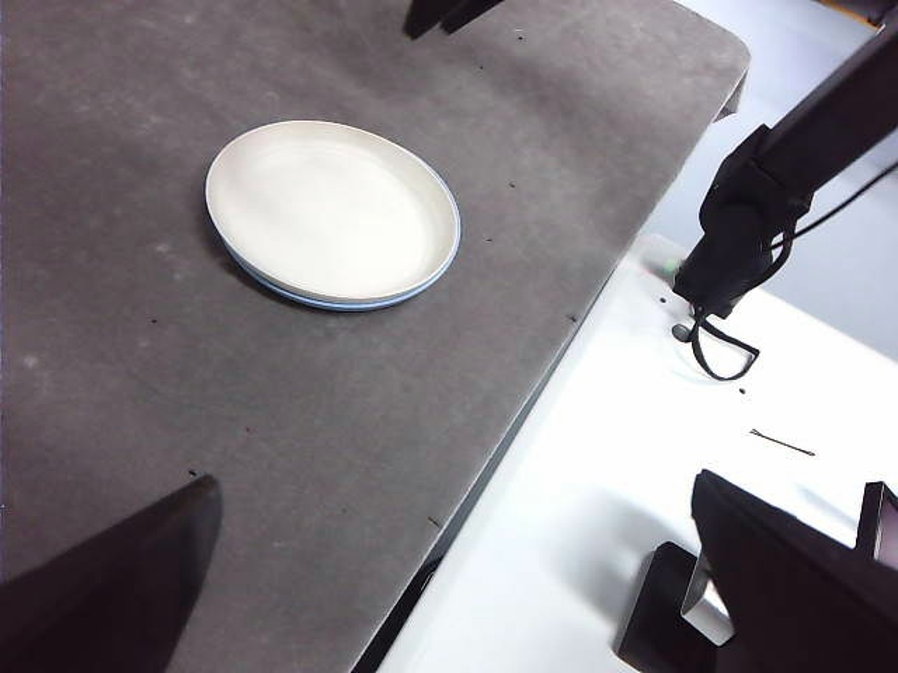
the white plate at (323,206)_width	20.6 cm
